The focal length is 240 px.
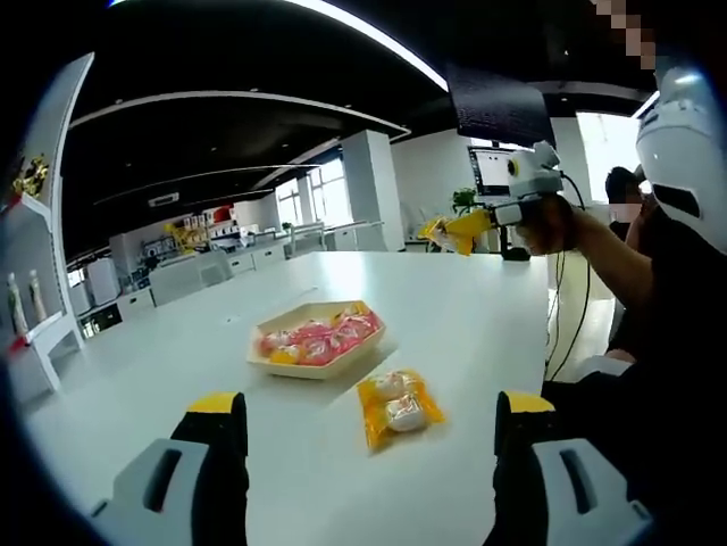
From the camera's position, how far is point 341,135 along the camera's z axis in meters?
4.217

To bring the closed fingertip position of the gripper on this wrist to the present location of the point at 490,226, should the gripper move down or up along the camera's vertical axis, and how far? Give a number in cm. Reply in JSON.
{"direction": "up", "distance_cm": 11.0}

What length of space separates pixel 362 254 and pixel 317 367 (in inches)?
32.76

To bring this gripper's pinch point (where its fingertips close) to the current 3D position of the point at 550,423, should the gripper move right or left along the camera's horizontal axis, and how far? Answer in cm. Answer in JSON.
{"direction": "right", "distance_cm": 7.1}

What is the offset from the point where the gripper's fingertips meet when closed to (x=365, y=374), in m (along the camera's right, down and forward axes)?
(-0.004, 0.068, 0.150)

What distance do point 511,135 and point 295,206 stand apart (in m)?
5.342

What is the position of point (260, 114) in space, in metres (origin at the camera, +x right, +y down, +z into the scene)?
(-1.594, -2.348, 2.616)

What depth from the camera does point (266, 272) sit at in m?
1.038

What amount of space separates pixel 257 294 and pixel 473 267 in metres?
0.653

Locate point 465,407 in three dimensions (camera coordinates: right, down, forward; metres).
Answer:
(0.091, 0.126, 0.193)

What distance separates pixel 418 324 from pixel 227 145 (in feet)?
14.821

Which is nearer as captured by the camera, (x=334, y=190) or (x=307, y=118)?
(x=307, y=118)

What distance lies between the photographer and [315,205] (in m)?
5.334

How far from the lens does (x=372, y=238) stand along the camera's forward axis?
13.207ft

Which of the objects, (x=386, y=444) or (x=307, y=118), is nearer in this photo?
(x=386, y=444)

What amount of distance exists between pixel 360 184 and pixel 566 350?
410.4cm

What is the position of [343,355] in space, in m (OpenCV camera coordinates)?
(-0.031, 0.090, 0.263)

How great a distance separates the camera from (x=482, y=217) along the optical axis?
25.9 centimetres

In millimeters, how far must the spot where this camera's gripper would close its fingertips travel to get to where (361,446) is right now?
108

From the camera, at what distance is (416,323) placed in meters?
0.380

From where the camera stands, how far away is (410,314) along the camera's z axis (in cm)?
41.8

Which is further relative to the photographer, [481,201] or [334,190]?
[334,190]

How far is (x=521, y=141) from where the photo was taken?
2.346ft

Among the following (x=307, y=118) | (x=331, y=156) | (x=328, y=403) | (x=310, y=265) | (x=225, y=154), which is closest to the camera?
(x=328, y=403)

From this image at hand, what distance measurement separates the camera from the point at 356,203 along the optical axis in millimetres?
4436

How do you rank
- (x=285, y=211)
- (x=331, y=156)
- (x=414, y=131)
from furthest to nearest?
(x=285, y=211) → (x=331, y=156) → (x=414, y=131)

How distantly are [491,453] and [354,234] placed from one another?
11.566 ft
